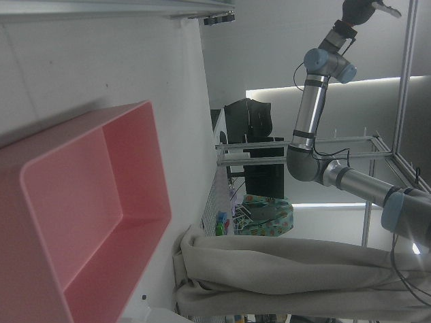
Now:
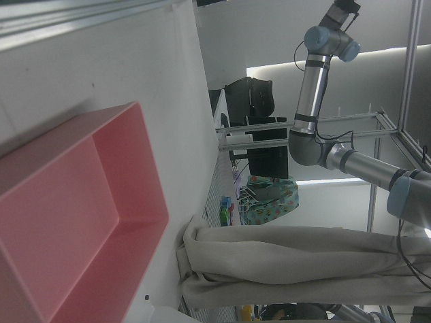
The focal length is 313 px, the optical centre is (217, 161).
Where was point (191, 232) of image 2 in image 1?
[189, 239]
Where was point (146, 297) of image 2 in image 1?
[144, 297]
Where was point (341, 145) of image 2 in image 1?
[337, 162]
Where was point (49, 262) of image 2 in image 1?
[57, 246]
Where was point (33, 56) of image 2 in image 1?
[57, 50]
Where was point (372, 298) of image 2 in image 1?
[367, 311]
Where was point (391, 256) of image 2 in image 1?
[385, 271]
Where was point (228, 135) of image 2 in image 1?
[226, 152]
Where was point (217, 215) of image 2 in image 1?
[213, 229]
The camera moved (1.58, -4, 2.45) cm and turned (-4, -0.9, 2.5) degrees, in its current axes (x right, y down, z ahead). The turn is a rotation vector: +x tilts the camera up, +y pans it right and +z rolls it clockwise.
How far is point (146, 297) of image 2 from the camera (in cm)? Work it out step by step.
Match in image 1: (144, 297)
Lens distortion: small
Without the rotation = (144, 297) rotated by (4, 0.9, -2.5) degrees = (156, 274)
Shift in y = 274 - 297 = -23 px
Pixels from centre = 274 - 161 = 113 px
Depth = (focal length · move down - pixels from centre · move ahead) / shift = (313 · (-4) - 113 · 2.45) / (-23) = (-1252 - 276.85) / (-23) = -1528.85 / (-23) = 66.5 cm
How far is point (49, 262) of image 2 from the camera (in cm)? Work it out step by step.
Match in image 1: (57, 246)
Lens distortion: small
Without the rotation = (57, 246) rotated by (4, 0.9, -2.5) degrees = (69, 229)
Shift in y = 229 - 262 = -33 px
Pixels from centre = 229 - 161 = 68 px
Depth = (focal length · move down - pixels from centre · move ahead) / shift = (313 · (-4) - 68 · 2.45) / (-33) = (-1252 - 166.6) / (-33) = -1418.6 / (-33) = 43.0 cm
